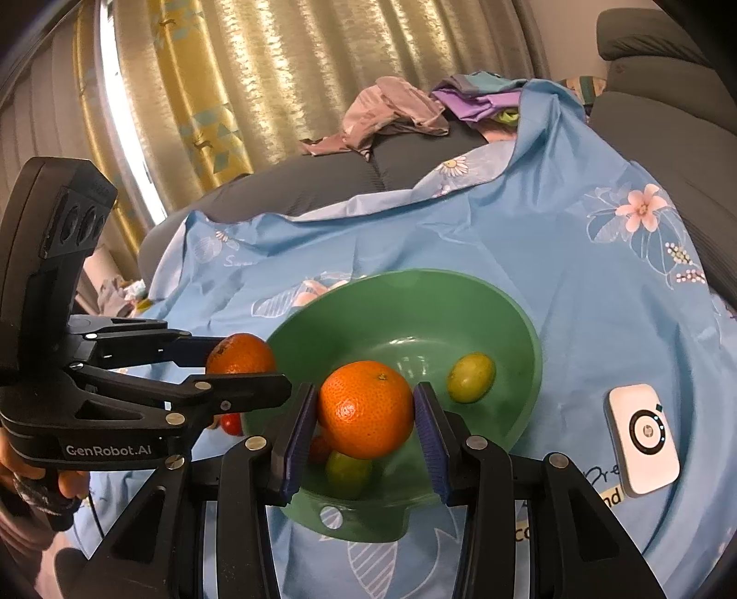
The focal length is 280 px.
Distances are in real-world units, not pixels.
From the point at (137, 341) to the point at (303, 95) it is 43.0 inches.
From the camera's viewpoint, the closer of the point at (516, 349) and the point at (137, 341) is the point at (137, 341).
The scene depth at the point at (478, 409) is 7.8 inches.
The distance between the camera and the point at (303, 95) comes out to 31.8 inches.
